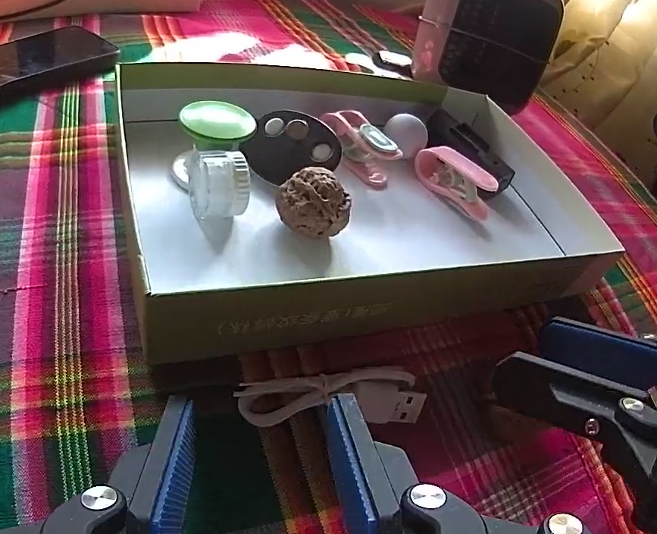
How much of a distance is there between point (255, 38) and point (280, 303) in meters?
0.288

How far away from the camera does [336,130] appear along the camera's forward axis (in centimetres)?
23.9

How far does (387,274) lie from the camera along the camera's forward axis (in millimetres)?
142

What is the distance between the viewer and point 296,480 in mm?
128

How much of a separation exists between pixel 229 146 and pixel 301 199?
36mm

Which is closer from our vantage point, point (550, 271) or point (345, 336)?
point (345, 336)

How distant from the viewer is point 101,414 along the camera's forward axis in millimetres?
121

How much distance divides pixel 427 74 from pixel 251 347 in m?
0.287

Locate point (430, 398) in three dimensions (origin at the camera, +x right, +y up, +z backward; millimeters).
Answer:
(38, -47, -163)

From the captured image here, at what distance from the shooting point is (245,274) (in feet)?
0.562

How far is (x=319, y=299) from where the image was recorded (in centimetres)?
13.8

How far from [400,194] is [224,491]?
0.171 m

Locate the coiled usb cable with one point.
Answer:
(373, 399)

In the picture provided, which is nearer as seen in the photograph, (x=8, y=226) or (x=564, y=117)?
(x=8, y=226)

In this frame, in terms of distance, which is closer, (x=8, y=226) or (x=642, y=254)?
(x=8, y=226)

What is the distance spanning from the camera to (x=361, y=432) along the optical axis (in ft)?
0.324

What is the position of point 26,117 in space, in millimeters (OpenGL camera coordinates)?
(-157, 82, -201)

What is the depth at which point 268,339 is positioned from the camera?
0.145 m
